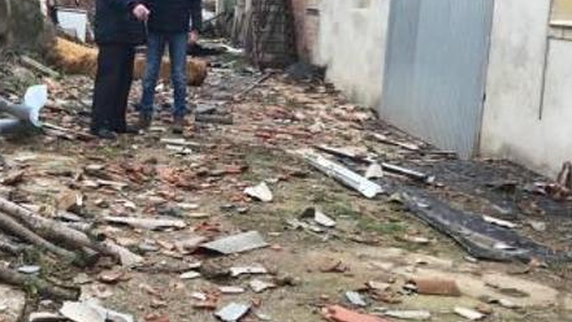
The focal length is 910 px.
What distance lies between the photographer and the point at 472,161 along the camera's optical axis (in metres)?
9.03

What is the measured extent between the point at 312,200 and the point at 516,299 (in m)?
2.23

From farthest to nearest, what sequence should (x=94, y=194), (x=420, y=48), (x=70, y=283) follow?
(x=420, y=48), (x=94, y=194), (x=70, y=283)

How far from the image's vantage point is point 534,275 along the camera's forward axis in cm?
554

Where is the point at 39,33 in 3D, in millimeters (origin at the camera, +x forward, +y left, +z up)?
(13371, 3679, 1921)

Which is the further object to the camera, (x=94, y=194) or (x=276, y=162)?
(x=276, y=162)

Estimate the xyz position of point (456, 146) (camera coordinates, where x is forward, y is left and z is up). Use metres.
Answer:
(9.64, -1.75, 0.15)

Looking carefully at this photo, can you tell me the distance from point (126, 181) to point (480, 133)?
3827 mm

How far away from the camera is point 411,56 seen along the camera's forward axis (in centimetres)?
1114

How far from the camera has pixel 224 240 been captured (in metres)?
5.55

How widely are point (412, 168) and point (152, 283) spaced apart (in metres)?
4.38

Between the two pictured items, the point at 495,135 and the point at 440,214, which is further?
the point at 495,135

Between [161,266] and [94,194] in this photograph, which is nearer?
[161,266]

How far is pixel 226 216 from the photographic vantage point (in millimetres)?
6314

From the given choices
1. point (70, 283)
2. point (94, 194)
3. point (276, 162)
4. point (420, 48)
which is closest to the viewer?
point (70, 283)

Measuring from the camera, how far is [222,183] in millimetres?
7278

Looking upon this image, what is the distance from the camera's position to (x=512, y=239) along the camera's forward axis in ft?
20.5

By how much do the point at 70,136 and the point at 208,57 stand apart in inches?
460

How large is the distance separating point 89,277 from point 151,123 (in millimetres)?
5106

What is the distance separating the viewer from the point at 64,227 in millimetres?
4943

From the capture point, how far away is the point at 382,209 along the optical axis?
691 cm

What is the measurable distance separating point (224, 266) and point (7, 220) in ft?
4.07

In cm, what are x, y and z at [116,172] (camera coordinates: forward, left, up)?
(726, 137, -9)
